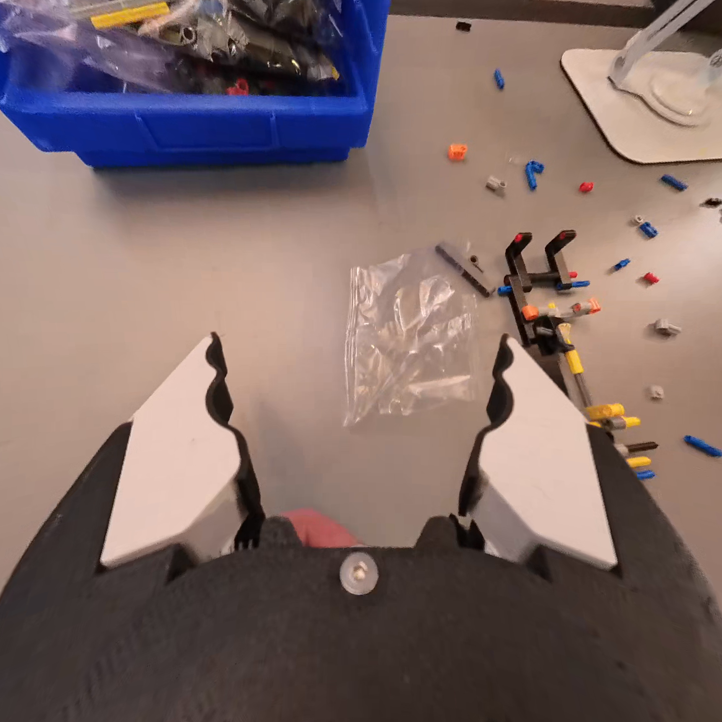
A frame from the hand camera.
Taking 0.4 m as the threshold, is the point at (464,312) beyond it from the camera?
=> no
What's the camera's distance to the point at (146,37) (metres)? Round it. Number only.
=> 0.17
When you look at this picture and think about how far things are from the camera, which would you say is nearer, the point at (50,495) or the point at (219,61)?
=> point at (50,495)
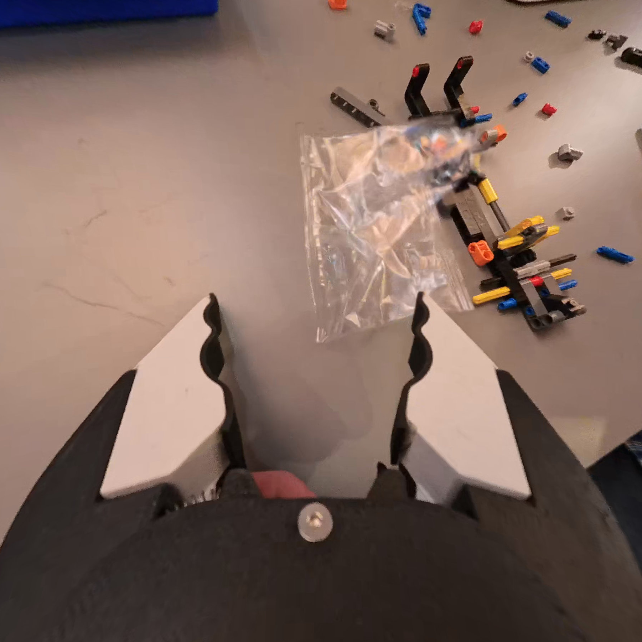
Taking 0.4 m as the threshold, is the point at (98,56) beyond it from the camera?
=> no
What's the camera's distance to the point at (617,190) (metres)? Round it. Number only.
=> 0.23
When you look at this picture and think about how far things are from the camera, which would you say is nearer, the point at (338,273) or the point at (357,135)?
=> point at (338,273)
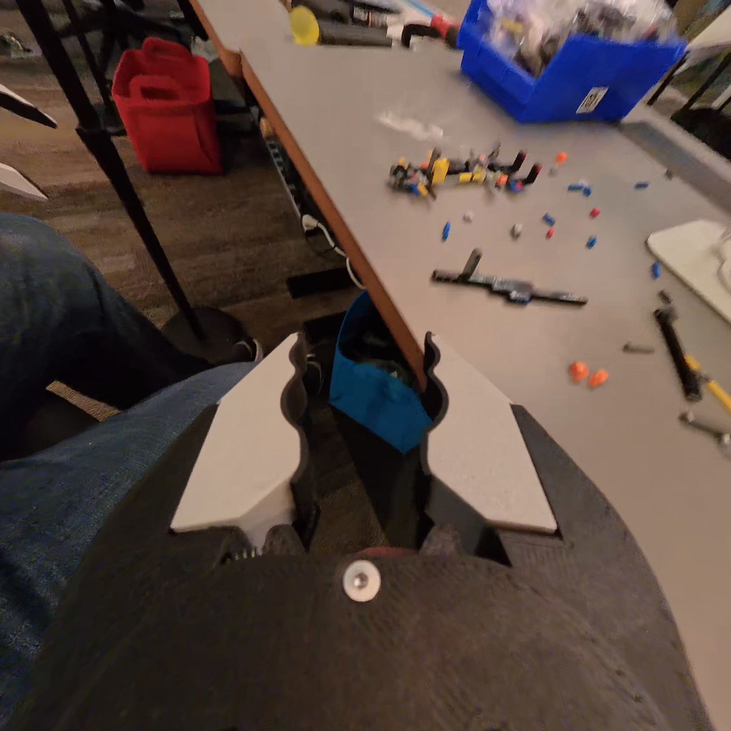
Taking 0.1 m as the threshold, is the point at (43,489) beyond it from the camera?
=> yes
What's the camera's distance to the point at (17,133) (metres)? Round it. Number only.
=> 1.28
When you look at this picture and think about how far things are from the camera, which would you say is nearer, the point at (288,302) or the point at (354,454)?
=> point at (354,454)
